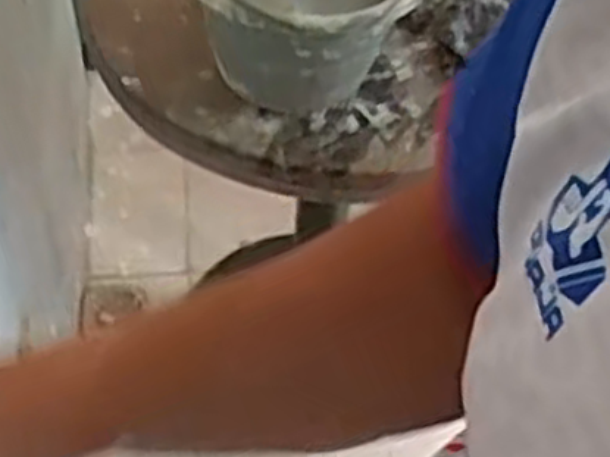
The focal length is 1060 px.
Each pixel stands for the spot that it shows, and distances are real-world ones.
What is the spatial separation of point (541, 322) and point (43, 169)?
150.8cm

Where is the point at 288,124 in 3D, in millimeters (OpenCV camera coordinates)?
(-16, -104, 1055)

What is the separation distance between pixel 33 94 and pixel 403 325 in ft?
4.275

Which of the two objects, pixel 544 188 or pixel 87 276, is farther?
pixel 87 276

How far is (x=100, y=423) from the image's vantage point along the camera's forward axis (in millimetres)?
354

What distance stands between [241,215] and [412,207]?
4.826ft

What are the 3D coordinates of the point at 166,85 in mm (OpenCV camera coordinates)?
(-139, -143, 1062)

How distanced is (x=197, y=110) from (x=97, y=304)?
0.792 meters

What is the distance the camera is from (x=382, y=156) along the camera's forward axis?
103.5cm

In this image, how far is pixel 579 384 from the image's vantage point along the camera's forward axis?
236mm

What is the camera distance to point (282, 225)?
192.2 centimetres

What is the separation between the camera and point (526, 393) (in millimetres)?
253

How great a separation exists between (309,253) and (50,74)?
132.1 centimetres

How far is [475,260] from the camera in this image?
1.245 feet

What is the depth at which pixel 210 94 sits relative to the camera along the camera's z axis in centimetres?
105.7

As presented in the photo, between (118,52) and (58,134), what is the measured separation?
2.308 feet

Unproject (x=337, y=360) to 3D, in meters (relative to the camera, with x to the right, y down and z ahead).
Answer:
(0.013, 0.051, 0.408)

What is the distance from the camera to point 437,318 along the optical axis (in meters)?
0.414

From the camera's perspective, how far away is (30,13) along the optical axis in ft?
5.024
